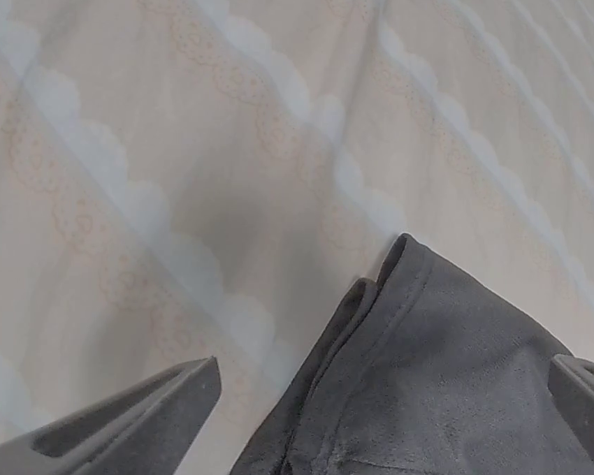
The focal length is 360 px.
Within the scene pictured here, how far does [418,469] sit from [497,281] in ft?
0.34

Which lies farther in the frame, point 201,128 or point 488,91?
point 488,91

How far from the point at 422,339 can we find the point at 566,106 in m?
0.23

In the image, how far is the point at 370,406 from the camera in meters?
0.14

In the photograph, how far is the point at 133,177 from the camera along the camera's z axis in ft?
0.42

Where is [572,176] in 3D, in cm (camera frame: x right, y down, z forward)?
(20.1, -4.1, 21.3)

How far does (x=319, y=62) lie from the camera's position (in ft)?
0.51

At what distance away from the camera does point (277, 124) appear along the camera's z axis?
0.14 metres

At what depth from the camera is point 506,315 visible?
6.47 inches

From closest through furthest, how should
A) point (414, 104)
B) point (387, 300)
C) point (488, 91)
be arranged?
point (387, 300), point (414, 104), point (488, 91)

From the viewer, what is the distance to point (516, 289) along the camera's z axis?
0.18 metres

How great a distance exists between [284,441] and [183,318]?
2.23 inches

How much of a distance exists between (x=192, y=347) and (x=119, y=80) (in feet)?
0.33

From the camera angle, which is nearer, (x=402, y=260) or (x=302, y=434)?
(x=302, y=434)

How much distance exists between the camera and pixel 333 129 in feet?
0.49

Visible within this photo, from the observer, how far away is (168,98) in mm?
134

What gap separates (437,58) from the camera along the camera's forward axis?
18.2cm

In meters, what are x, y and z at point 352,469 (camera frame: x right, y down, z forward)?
(0.018, 0.091, 0.130)

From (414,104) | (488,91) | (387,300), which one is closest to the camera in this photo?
(387,300)

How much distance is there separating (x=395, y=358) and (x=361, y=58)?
0.451 feet

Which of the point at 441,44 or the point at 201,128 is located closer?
the point at 201,128

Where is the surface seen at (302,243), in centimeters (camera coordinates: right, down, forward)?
(0.2, 0.2, 14.3)

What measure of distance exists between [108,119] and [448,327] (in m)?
0.16
